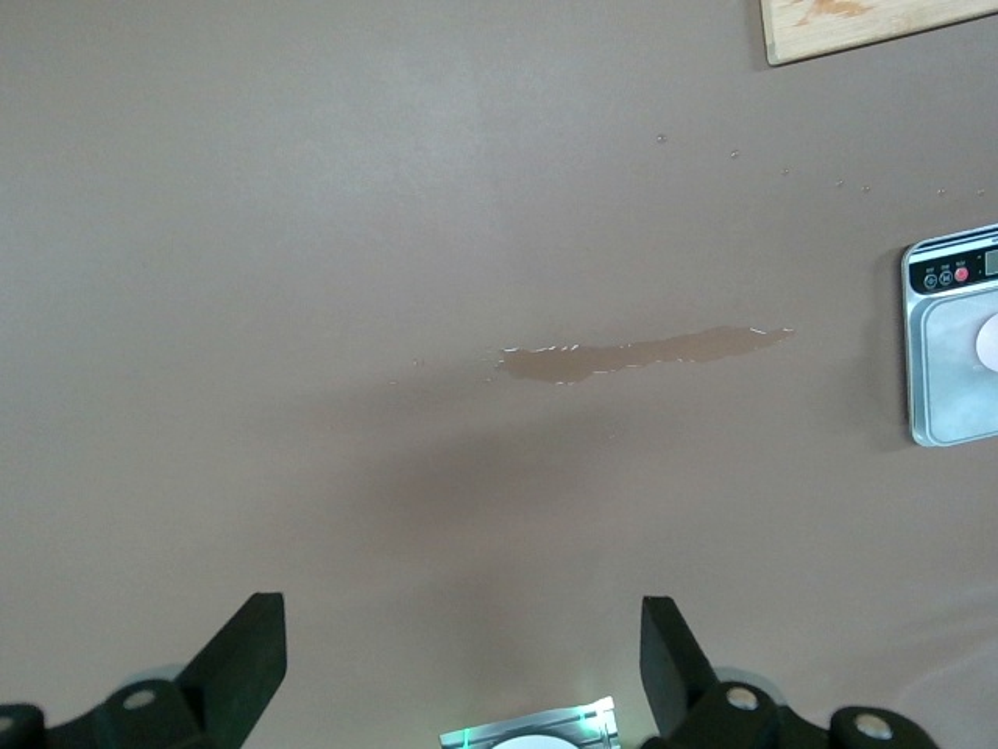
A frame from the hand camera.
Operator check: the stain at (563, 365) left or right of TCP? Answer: right
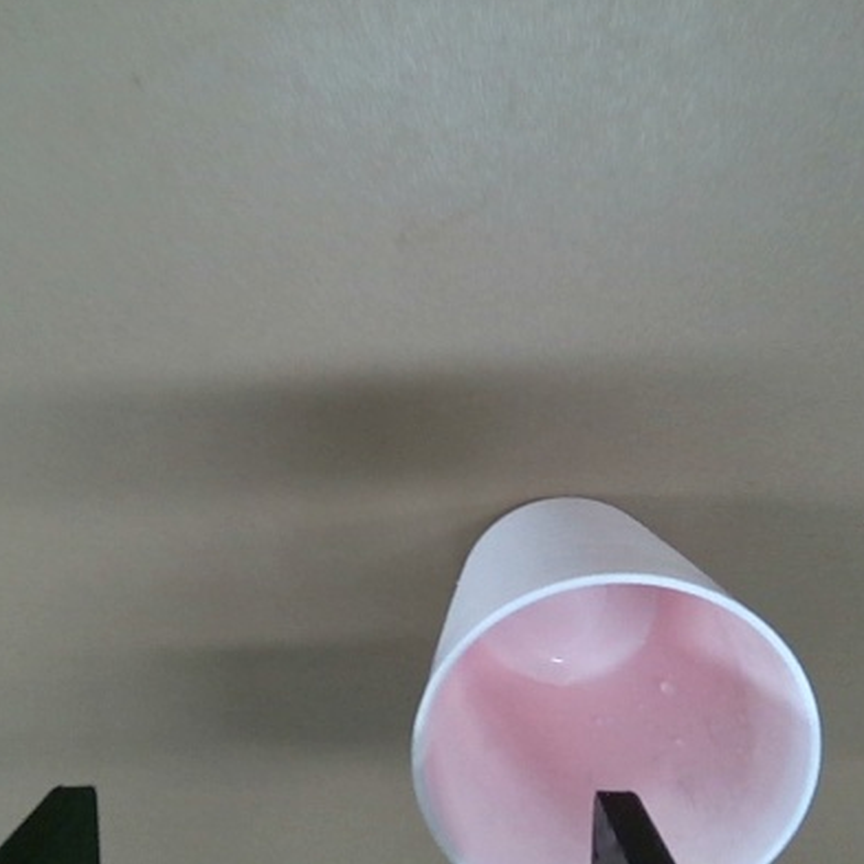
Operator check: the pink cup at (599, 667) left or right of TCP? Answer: right
